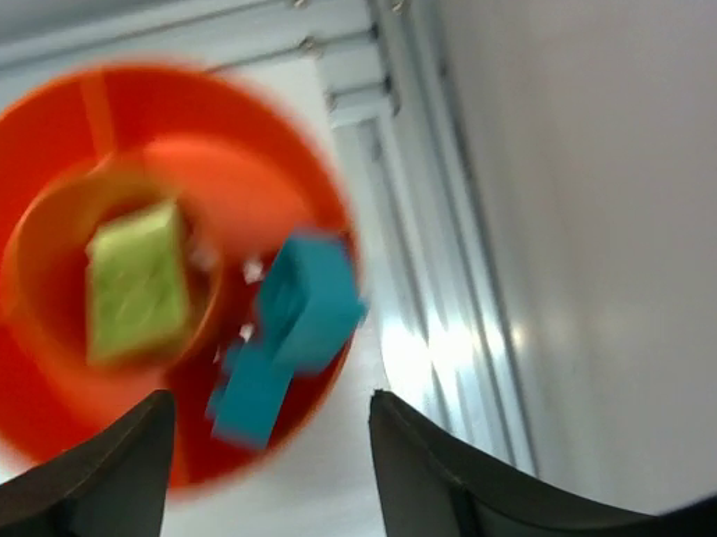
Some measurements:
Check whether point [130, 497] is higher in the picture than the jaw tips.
No

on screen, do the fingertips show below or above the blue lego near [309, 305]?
Below

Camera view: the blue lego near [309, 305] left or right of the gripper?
Right

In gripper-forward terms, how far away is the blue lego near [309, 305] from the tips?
About 0.020 m

